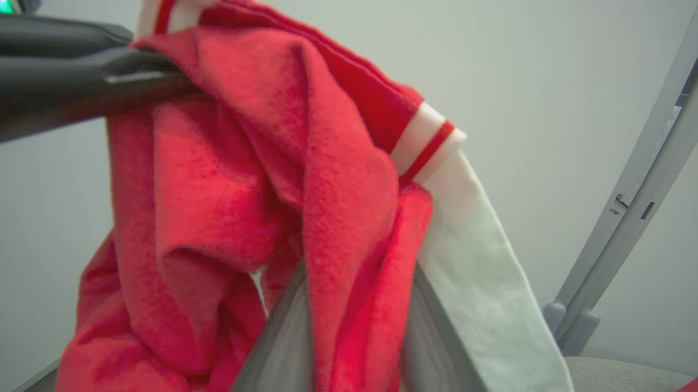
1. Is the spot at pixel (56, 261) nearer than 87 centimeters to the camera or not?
yes
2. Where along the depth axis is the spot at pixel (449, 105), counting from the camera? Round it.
about 50 centimeters
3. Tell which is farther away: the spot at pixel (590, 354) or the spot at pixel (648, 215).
the spot at pixel (590, 354)
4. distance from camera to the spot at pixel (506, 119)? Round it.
about 48 centimeters
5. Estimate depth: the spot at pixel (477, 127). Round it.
about 50 centimeters
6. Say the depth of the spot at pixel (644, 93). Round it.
about 40 centimeters
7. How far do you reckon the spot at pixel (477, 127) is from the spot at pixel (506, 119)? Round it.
about 5 centimeters
